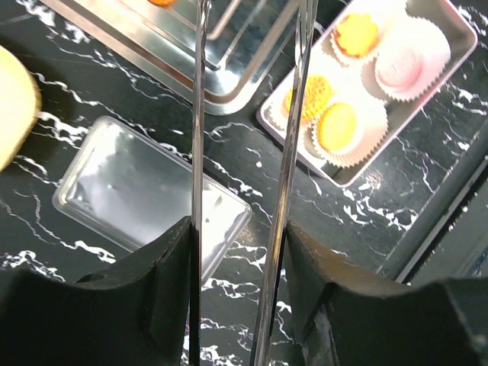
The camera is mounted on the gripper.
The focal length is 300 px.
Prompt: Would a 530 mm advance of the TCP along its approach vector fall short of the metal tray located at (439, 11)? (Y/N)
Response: N

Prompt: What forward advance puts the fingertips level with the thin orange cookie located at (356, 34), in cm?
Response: 22.5 cm

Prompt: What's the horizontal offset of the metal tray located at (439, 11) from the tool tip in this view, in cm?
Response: right 18.6 cm

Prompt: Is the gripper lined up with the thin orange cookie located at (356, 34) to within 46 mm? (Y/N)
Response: N

